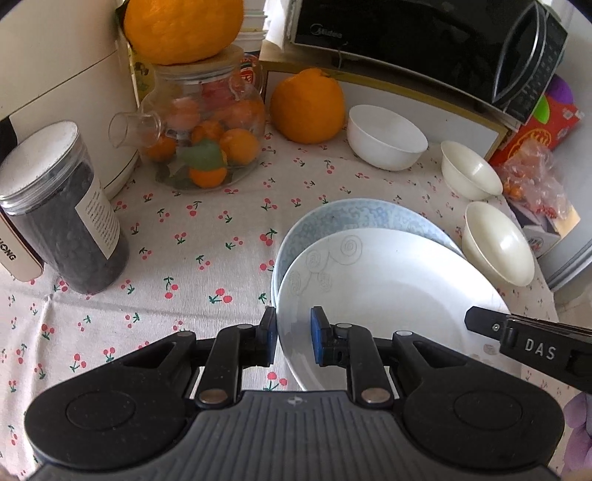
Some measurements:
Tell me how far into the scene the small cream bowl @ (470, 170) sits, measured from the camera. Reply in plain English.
The range from the camera to the small cream bowl @ (470, 170) is 36.3cm.
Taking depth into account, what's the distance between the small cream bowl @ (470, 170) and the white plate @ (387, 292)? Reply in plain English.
Measured in 3D, the distance from the small cream bowl @ (470, 170) to the white plate @ (387, 292) is 31.4cm.
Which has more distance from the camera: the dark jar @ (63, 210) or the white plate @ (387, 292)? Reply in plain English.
Comparing the white plate @ (387, 292) with the dark jar @ (63, 210), the object at greater depth is the white plate.
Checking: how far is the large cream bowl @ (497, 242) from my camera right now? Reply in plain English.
In camera coordinates, the large cream bowl @ (497, 242) has a depth of 27.8cm.
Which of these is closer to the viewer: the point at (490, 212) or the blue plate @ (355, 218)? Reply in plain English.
Of the point at (490, 212) and the blue plate @ (355, 218), nearest the camera position is the blue plate @ (355, 218).
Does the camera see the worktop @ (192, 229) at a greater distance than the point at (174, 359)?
yes
